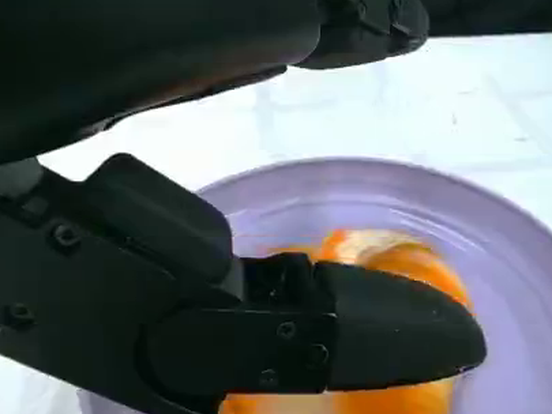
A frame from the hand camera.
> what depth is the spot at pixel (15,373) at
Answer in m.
~0.225 m.
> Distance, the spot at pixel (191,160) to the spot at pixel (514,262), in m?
~0.203 m.
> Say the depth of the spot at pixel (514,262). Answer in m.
~0.240 m.
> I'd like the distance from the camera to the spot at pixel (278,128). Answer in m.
~0.373 m.
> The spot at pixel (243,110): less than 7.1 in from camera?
No.
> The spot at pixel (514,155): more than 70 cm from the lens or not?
No.
